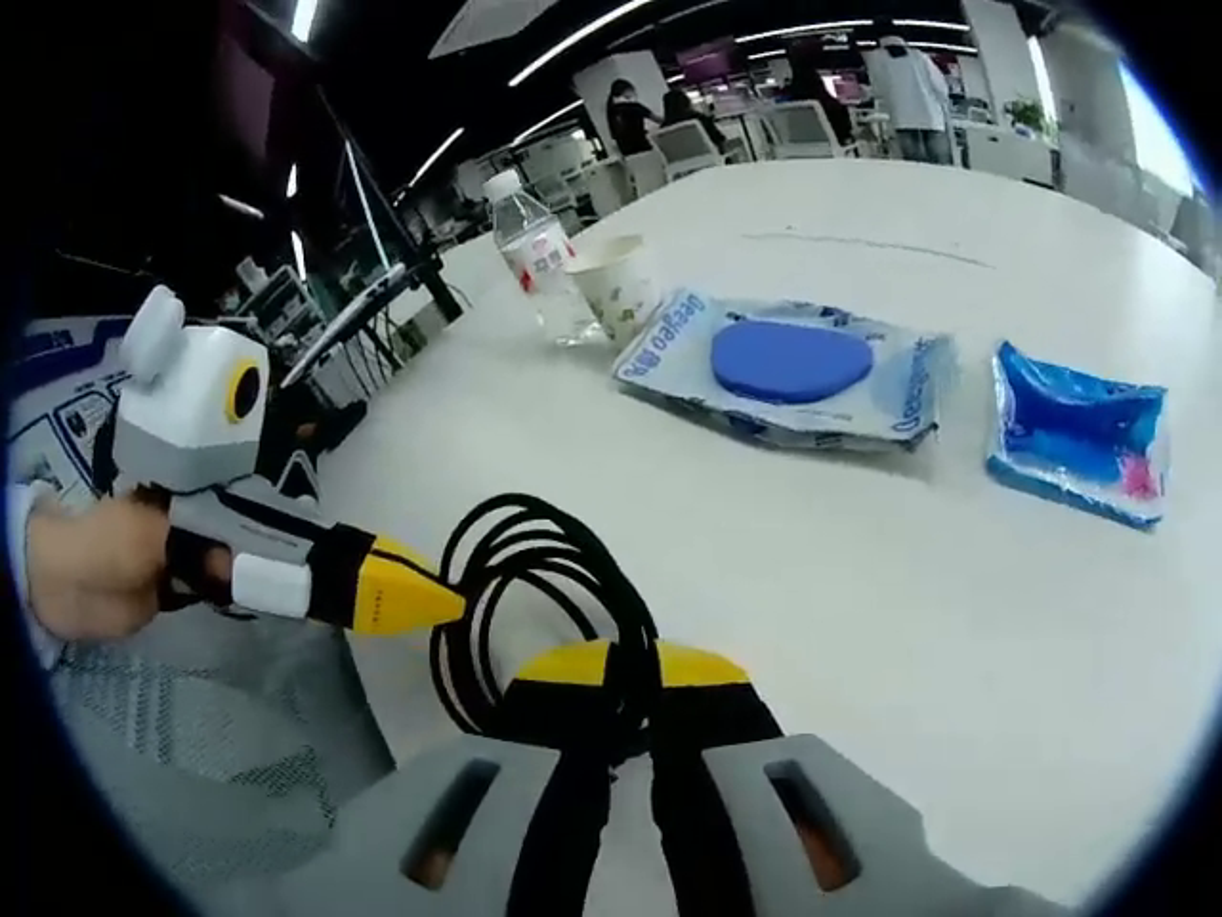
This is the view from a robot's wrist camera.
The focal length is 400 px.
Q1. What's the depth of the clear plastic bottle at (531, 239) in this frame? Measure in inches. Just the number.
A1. 11.5

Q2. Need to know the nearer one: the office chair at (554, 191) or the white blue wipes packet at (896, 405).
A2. white blue wipes packet

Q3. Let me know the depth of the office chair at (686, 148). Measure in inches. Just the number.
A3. 86.3

